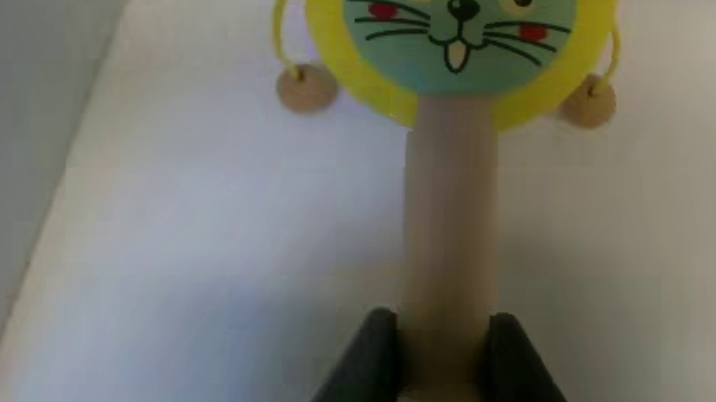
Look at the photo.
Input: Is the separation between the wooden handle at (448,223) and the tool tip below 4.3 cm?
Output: yes
